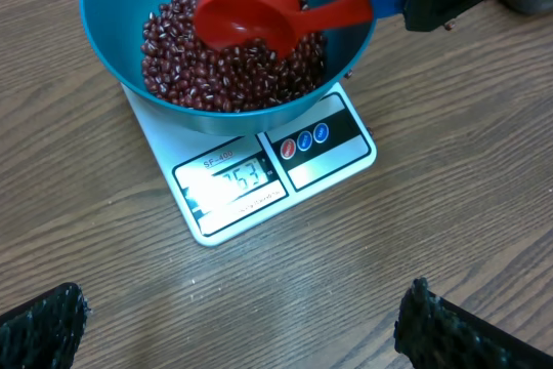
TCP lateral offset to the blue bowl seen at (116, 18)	8.5 centimeters left.
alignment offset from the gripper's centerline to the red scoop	1.0 centimeters left; 7.3 centimeters up.
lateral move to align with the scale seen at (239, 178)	0.6 centimeters left.
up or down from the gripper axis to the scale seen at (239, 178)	Down.
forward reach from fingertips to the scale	14.7 centimeters.
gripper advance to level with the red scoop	17.2 centimeters.
